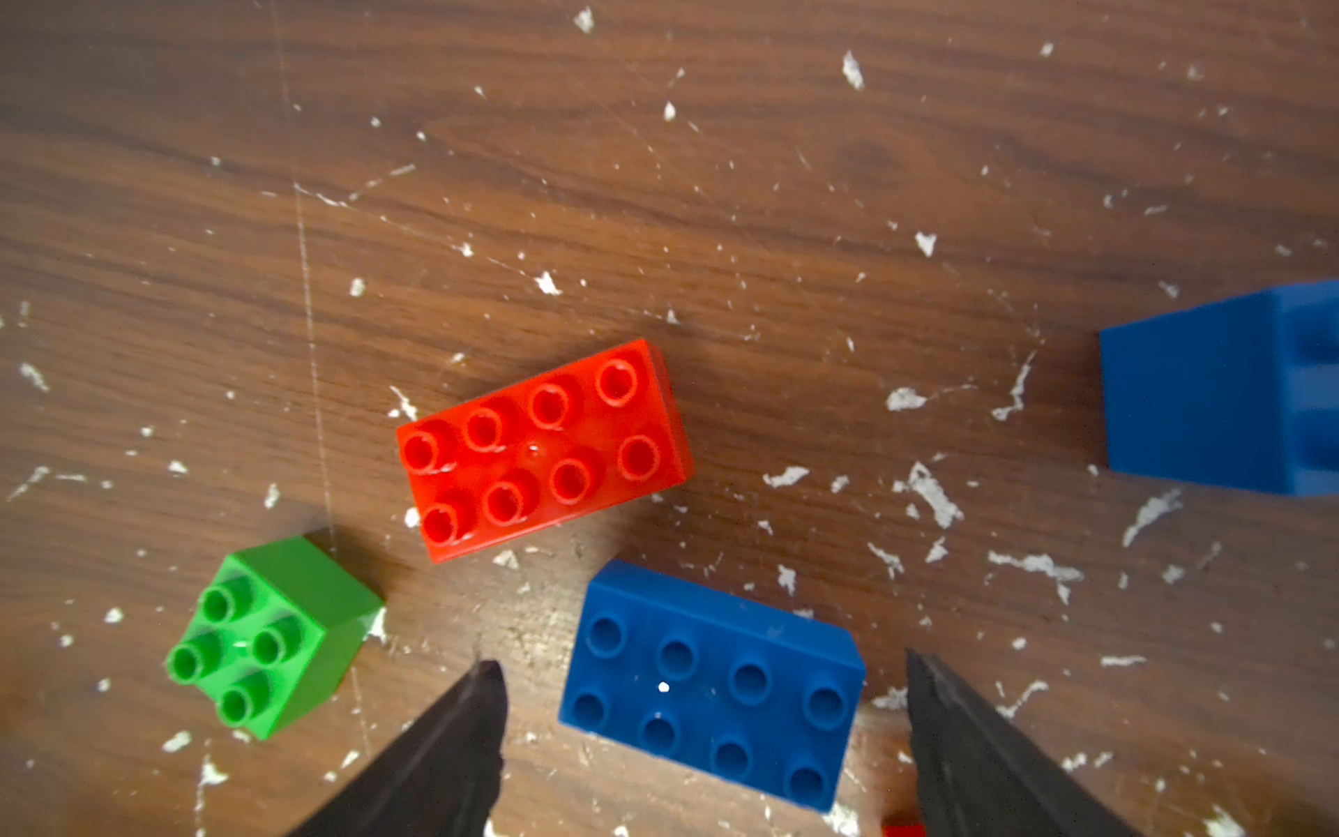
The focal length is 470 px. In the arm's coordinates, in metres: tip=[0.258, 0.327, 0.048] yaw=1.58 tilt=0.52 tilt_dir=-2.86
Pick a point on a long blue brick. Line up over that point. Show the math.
Long blue brick: at (713, 695)
Where the gripper would land: (697, 681)
Gap right in the image ≈ 0.003 m
Gap up in the image ≈ -0.002 m
Image right, in the arm's axes = (cos(yaw), sin(yaw)) = (cos(1.58), sin(1.58)) = (-0.009, 1.000)
Image up, in the arm's axes = (-sin(yaw), cos(yaw)) = (-1.000, -0.009)
Move = gap right × image right + gap up × image up = 0.003 × (-0.009, 1.000) + (-0.002) × (-1.000, -0.009) = (0.002, 0.003) m
Goal = tip + move = (0.258, 0.327) + (0.002, 0.003) = (0.260, 0.330) m
Length of the move = √(0.002² + 0.003²) = 0.004 m
Lined up before the move (within 0.02 m)? 0.004 < 0.02, so yes
